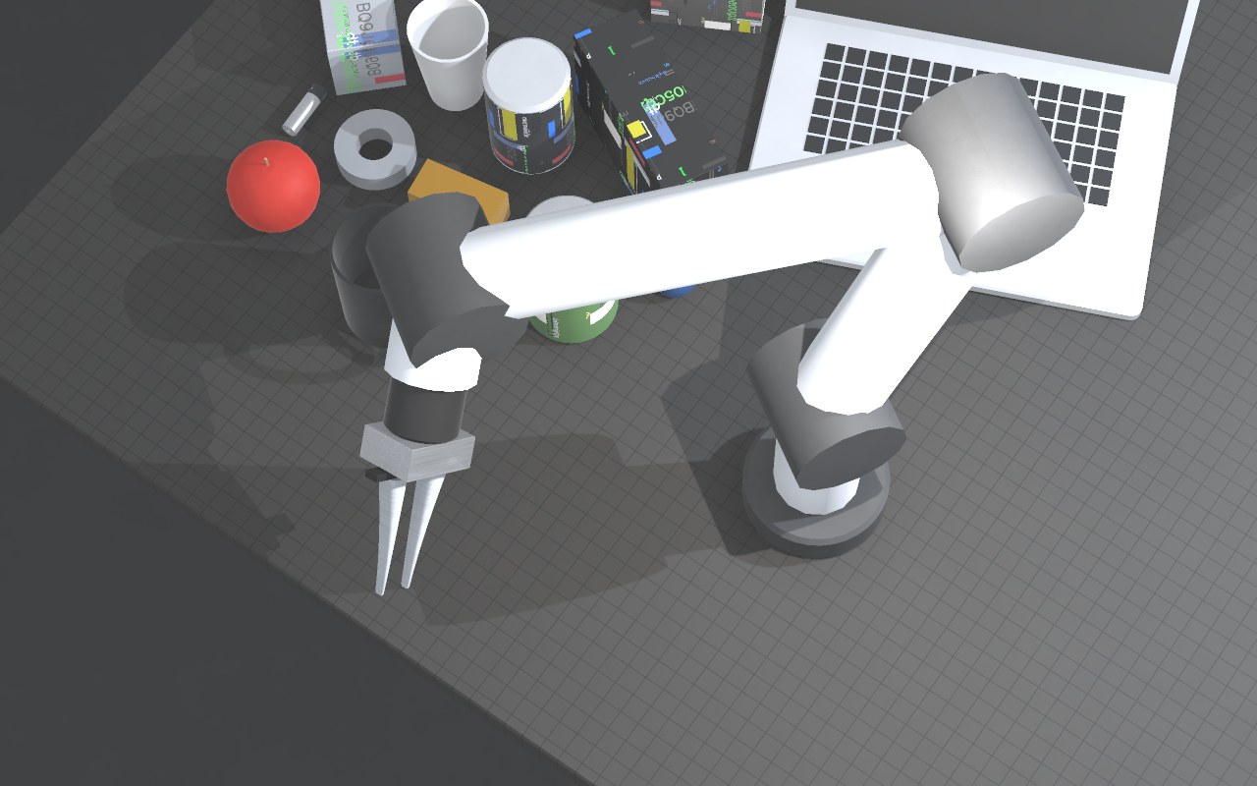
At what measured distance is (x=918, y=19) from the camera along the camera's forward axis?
2275 millimetres

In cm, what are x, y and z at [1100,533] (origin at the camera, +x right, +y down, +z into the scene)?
(38.2, 11.3, 210.3)

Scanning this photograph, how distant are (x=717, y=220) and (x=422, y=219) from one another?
22.5 cm

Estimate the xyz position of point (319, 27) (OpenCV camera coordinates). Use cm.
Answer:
(-27.5, -32.6, 231.8)

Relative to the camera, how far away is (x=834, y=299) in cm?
219.6

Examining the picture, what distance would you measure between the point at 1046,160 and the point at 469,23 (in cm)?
70.8

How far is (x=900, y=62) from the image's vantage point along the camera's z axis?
227.7cm

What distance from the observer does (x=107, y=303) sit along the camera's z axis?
220.6 centimetres

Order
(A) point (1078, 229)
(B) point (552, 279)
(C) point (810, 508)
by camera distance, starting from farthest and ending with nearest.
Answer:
(A) point (1078, 229) > (C) point (810, 508) > (B) point (552, 279)

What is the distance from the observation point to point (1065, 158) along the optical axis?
87.96 inches

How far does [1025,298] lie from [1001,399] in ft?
0.308

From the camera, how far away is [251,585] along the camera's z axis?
3.040m

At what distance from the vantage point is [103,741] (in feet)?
9.723

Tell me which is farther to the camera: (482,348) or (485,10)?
(485,10)

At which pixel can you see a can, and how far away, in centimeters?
(529, 105), 215.2 centimeters

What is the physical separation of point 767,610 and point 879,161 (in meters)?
0.488

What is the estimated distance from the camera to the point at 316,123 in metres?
2.276

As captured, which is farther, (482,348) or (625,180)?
(625,180)
